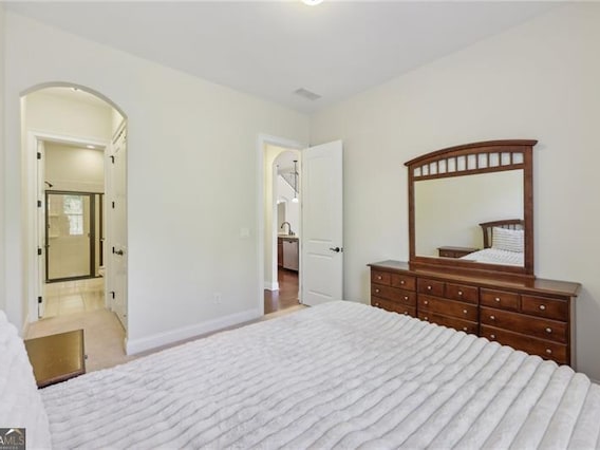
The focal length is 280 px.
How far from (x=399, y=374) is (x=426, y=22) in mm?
2627

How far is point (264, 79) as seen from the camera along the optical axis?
126 inches

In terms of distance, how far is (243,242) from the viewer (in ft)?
11.7

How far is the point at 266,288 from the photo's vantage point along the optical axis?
5.23 metres

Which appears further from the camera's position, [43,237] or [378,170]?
[43,237]

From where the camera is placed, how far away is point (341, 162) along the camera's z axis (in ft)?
12.2

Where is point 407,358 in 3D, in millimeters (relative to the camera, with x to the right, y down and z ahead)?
(487, 607, 1284)

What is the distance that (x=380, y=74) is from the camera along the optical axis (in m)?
3.14

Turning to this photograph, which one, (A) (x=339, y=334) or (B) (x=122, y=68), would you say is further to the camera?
(B) (x=122, y=68)

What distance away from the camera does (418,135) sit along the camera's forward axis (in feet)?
10.1

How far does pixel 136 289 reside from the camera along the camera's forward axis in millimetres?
2747

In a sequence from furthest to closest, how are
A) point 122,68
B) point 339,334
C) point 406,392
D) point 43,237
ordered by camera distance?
point 43,237, point 122,68, point 339,334, point 406,392

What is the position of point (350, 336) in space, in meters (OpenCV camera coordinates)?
(0.27, 0.60, 1.52)

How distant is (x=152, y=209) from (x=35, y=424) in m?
2.41

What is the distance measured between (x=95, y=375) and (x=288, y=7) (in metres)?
2.57

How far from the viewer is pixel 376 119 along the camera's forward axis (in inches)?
136

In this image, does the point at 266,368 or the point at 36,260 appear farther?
the point at 36,260

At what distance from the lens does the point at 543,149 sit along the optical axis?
2.27 m

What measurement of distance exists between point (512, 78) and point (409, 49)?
924mm

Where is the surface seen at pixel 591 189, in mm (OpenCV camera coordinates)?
(2119, -257, 2069)

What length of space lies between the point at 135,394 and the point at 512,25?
3.56 metres

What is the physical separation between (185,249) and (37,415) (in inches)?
95.9

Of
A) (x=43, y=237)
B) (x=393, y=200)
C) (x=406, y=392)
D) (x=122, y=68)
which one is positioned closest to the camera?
(x=406, y=392)
